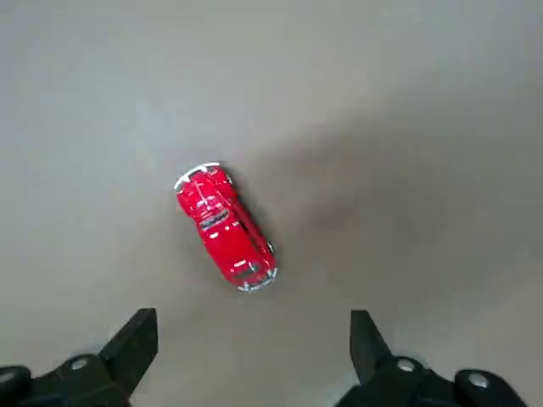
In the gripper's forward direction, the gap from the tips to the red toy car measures 4.2 in.
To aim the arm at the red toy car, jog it 0.9 in left and 0.4 in up.
